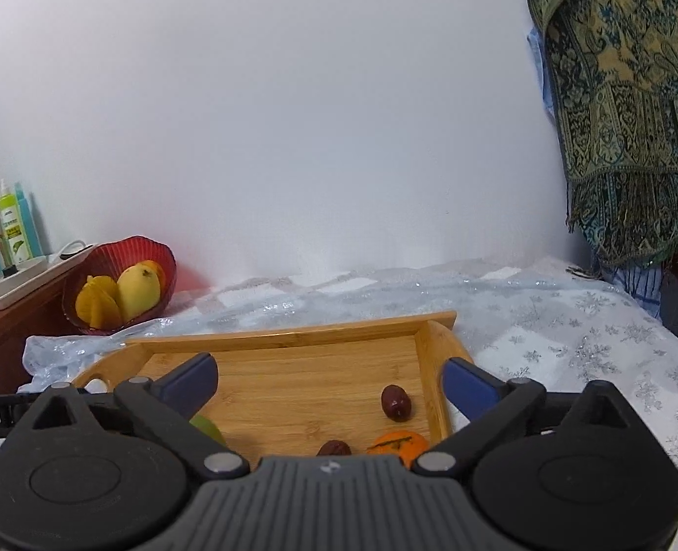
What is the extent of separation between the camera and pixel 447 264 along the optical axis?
613 mm

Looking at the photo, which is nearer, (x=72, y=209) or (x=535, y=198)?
(x=535, y=198)

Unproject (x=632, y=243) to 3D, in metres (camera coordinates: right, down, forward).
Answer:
(0.476, -0.050, 0.449)

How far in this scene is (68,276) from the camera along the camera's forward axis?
0.535 m

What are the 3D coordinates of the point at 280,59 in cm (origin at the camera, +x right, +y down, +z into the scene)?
(-9.8, -36.7, 54.0)

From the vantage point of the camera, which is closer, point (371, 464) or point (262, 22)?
point (371, 464)

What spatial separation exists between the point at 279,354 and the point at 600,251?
46.1cm

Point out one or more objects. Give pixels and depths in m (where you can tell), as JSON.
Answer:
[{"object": "tray", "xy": [311, 344], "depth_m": 0.367}, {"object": "date", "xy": [395, 401], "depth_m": 0.245}, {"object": "red bowl", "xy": [110, 256], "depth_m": 0.607}, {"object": "green fruit", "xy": [208, 428]}]

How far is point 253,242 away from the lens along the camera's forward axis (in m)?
0.666

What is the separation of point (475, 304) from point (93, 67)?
83.1 cm

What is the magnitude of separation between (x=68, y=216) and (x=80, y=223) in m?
0.042

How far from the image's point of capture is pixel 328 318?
0.445 meters

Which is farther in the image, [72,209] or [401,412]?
[72,209]

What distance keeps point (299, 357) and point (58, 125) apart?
0.759 meters

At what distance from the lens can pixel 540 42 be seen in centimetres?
45.6

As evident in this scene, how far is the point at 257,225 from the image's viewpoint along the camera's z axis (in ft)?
2.141

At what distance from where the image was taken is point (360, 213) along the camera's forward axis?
632mm

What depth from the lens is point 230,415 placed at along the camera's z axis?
282 mm
